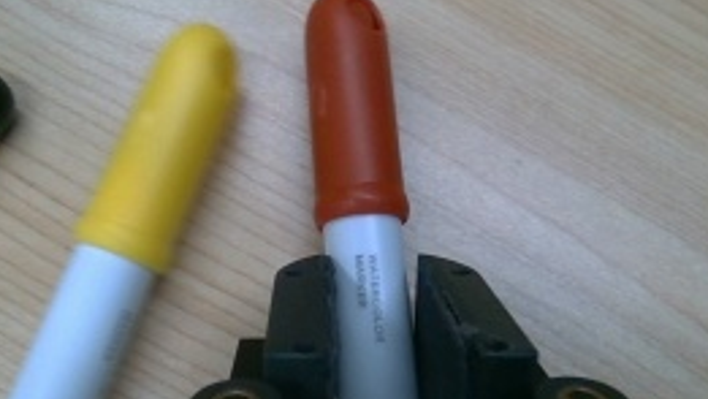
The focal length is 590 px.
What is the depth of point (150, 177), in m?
0.104
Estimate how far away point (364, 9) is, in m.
0.093
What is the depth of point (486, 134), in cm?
12.3
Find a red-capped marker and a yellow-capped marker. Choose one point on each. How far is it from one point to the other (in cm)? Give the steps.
Red-capped marker: at (359, 196), depth ≈ 8.7 cm
Yellow-capped marker: at (128, 229), depth ≈ 10.3 cm
Gap in the image plane ≈ 3.9 cm
Depth gap = 10.3 − 8.7 = 1.6 cm
Total distance = √(gap in the image plane² + depth gap²) = √(3.9² + 1.6²) = 4.2 cm
